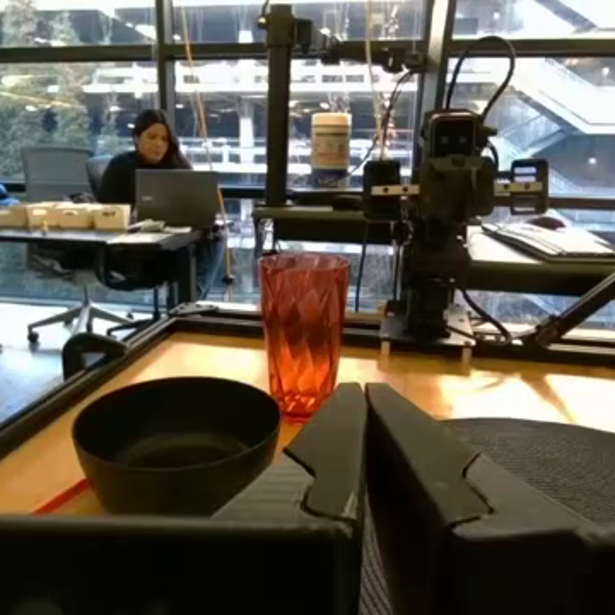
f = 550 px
Input: What vertical jog, in the tool frame, puts the fingertips in line with the bowl seen at <173, 436>, in mm? A rough figure will do. Spell it out.
Output: two hundred fourteen millimetres down
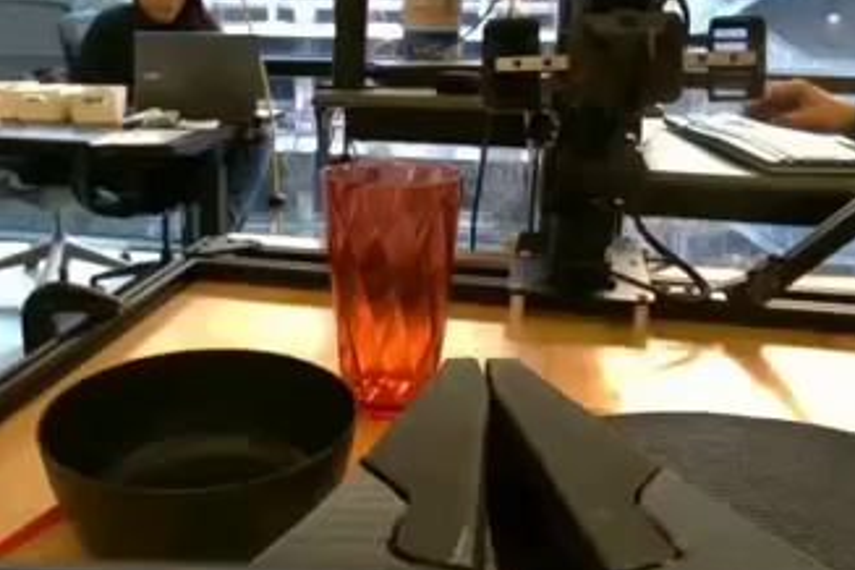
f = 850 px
Input: What vertical jog, in the tool frame, puts the fingertips in line with the bowl seen at <197, 437>, in mm? A rough figure will do. Spell it out.
Output: two hundred thirteen millimetres down
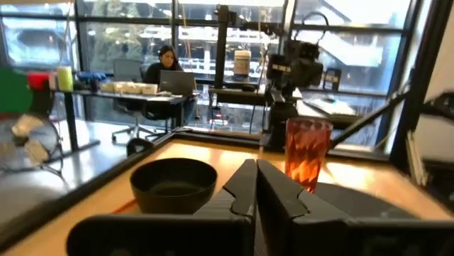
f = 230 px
Input: What vertical jog, in the tool frame, puts the fingertips in line with the bowl seen at <172, 181>, in mm? A rough figure will do. Spell it out.
Output: two hundred fifteen millimetres down
